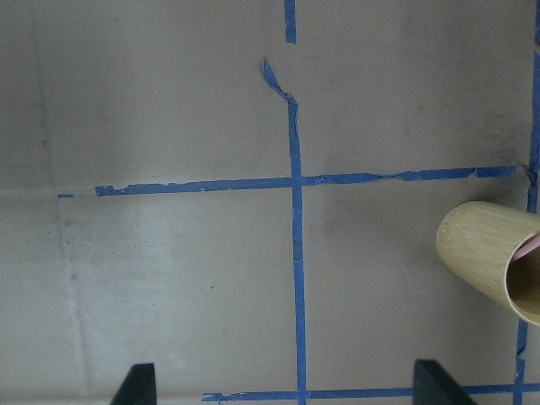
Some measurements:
[request] Describe the move, relative to the hand, that would put the fingertips at the cylinder at (495, 269). Use a full sentence.
[reply] The gripper-frame move from the fingertips to the cylinder at (495, 269) is 17.3 cm to the right, 0.5 cm up and 15.9 cm forward.
